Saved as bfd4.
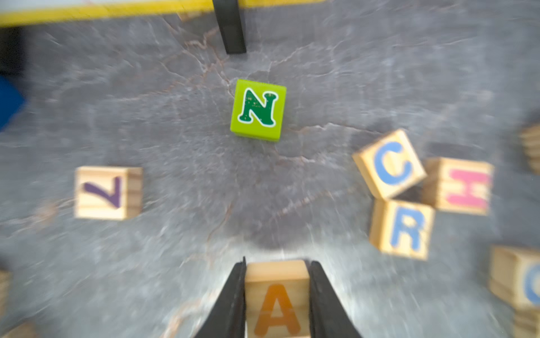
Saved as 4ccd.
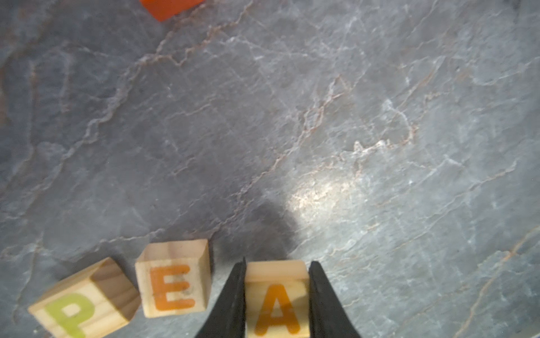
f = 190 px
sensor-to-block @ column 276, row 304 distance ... 8.3 centimeters.
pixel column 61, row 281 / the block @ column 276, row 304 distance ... 10.6 centimeters.
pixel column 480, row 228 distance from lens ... 12.9 centimeters.
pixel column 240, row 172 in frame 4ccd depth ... 9.6 centimeters.
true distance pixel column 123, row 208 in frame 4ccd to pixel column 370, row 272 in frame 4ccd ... 14.7 centimeters.
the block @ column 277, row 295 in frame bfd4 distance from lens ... 8.5 centimeters.
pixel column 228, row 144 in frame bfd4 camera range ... 12.7 centimeters.
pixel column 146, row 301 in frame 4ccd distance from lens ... 8.9 centimeters.
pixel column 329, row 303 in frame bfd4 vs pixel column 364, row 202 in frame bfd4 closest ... Pixel column 329, row 303 in frame bfd4.
